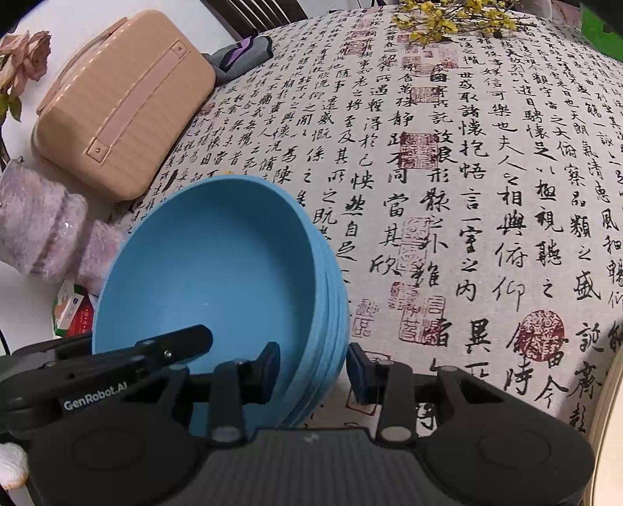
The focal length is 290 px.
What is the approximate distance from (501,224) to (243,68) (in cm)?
52.0

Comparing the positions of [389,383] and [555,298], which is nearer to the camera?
[389,383]

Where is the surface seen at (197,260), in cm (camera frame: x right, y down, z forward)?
(-7.3, -1.3, 17.4)

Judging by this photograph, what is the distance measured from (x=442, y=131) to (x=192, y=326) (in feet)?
0.93

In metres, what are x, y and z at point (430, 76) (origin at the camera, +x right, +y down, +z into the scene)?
(0.148, -0.258, 0.274)

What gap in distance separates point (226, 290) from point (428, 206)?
175 millimetres

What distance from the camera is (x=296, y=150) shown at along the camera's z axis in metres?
0.31

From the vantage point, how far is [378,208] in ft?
0.80

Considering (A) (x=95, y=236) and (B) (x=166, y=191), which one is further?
(B) (x=166, y=191)

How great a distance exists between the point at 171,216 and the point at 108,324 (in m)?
0.08

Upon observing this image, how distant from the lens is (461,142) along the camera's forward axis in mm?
231

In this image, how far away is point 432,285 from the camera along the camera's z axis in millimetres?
206

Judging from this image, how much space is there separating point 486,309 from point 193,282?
20.5 centimetres

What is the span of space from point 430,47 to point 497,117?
18.5cm

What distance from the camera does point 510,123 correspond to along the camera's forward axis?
216 millimetres

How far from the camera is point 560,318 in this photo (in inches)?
6.15

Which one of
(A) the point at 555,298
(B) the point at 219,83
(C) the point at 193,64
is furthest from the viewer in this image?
(B) the point at 219,83

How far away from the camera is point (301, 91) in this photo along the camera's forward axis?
348mm

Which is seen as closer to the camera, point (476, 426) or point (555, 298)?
point (476, 426)

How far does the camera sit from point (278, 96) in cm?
36.4

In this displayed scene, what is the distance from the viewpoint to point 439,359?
187 millimetres

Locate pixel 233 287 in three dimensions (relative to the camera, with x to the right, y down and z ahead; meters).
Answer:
(-0.049, 0.004, 0.174)

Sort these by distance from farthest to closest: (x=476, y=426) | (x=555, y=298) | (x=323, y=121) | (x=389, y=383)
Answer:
(x=323, y=121)
(x=555, y=298)
(x=389, y=383)
(x=476, y=426)
